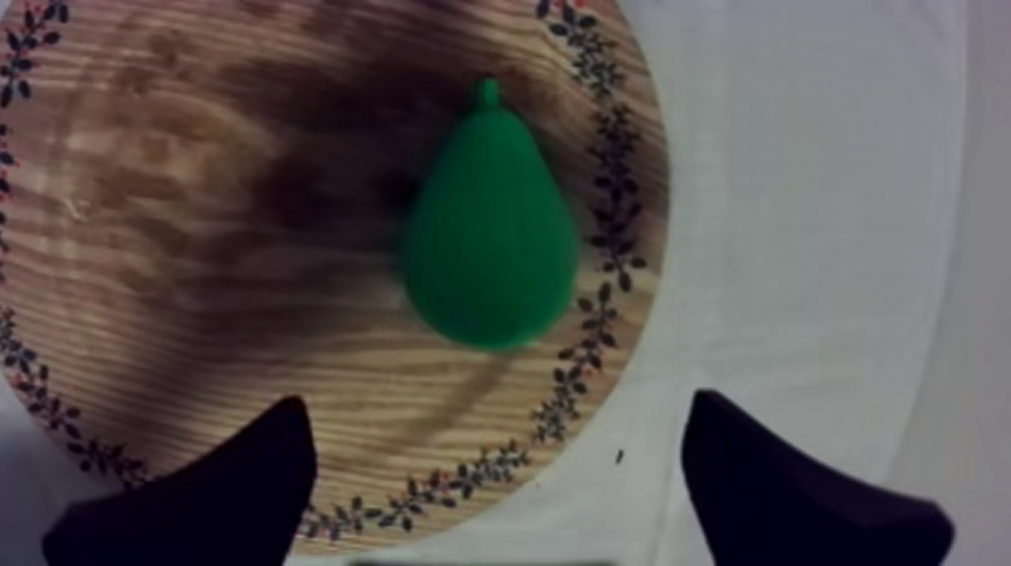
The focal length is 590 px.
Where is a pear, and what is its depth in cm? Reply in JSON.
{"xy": [486, 241], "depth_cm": 17.9}
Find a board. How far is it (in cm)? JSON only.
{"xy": [211, 196], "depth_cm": 19.6}
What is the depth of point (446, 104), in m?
0.21
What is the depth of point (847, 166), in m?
0.26
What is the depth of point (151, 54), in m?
0.17
